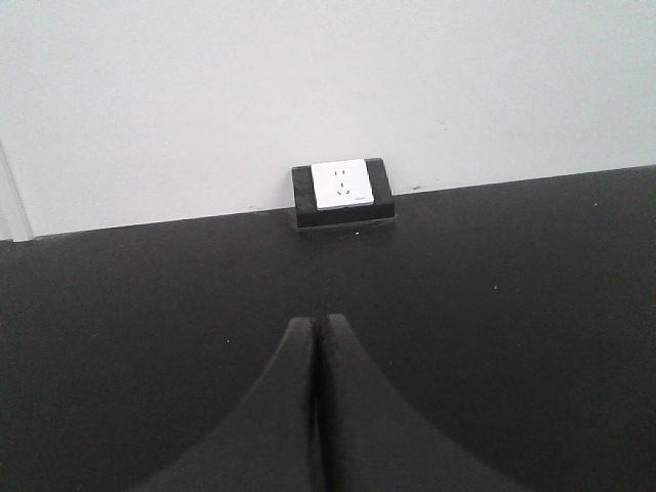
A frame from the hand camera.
Is the point at [474, 83] more remote from the camera than the point at [141, 366]? Answer yes or no.
yes
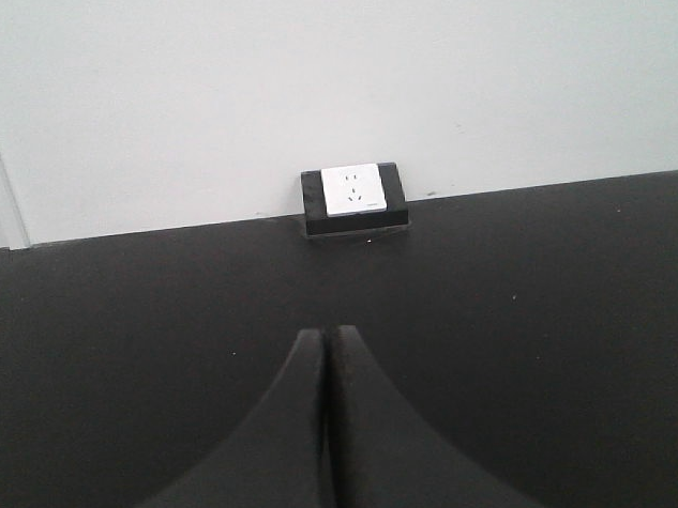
Is the point at [53, 188] more remote from the camera than the point at [279, 445]? Answer yes or no.
yes
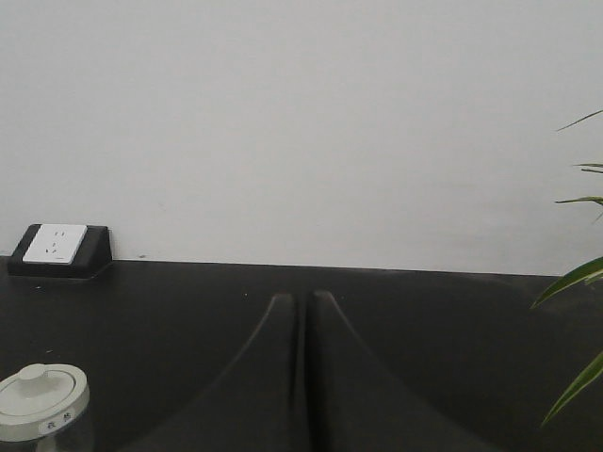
Is the point at [438, 409] more remote from the camera than the point at [495, 309]? Answer yes or no.
no
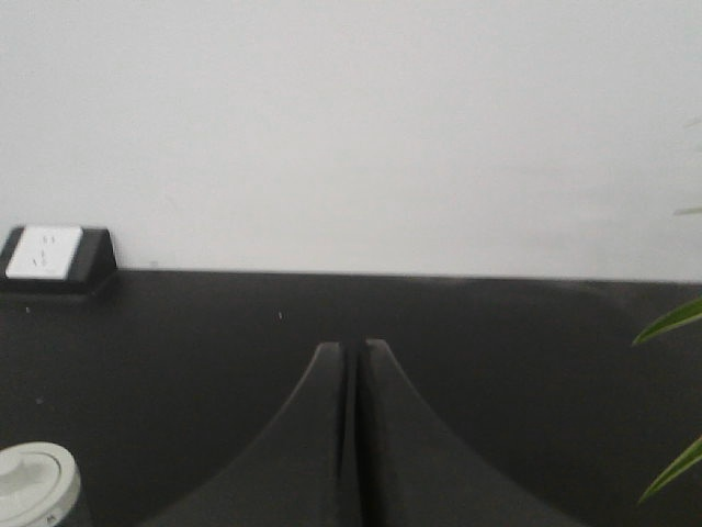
Is the point at [450, 223] more remote from the camera than the point at [626, 357]? Answer yes or no.
yes
